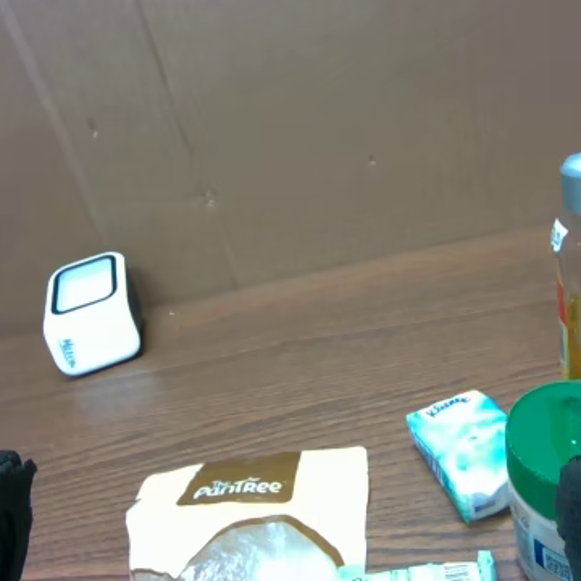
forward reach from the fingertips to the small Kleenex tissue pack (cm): 17.7
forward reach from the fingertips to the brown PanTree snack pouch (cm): 13.7
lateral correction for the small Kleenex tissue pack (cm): right 8.8
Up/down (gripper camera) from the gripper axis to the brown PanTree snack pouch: down
